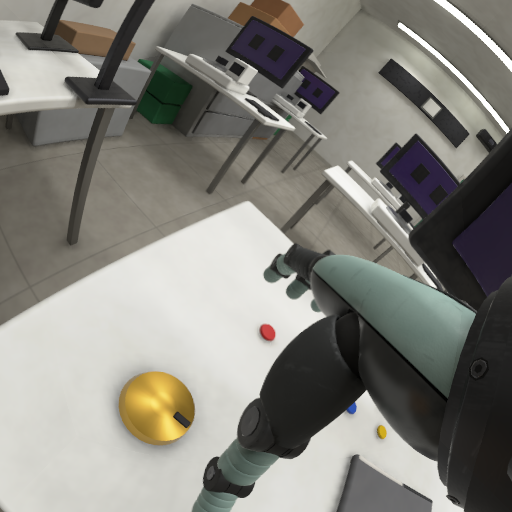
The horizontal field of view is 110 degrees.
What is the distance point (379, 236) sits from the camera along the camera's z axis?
4.836 meters

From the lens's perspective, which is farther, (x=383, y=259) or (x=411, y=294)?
(x=383, y=259)

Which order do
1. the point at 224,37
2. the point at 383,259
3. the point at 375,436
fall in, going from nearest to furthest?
the point at 375,436 < the point at 224,37 < the point at 383,259

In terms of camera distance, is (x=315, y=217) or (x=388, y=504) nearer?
(x=388, y=504)

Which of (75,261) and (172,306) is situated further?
(75,261)

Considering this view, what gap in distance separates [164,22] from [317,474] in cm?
356.9

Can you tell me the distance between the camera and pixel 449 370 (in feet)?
0.129

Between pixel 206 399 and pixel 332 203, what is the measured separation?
418.6cm

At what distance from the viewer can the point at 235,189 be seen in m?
2.358

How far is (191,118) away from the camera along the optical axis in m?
2.392

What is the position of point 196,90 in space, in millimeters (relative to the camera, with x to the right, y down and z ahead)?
(-594, -1652, 2251)

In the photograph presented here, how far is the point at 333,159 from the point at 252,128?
16.920 ft

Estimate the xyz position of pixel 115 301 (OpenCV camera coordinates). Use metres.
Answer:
(-0.164, 0.053, 0.278)

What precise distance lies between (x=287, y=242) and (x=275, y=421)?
560 millimetres

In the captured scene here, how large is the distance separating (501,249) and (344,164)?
6504mm

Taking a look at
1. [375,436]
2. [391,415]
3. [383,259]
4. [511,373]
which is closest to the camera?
[511,373]

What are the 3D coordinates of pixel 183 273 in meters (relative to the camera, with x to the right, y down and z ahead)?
(-0.104, 0.025, 0.372)

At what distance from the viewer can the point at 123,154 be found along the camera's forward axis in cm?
169.7

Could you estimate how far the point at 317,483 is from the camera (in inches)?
9.99

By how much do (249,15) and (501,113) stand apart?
547.2 cm

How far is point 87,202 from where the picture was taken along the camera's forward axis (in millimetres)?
1236

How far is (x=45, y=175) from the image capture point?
113.5 centimetres

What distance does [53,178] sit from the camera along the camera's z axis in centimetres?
116.4
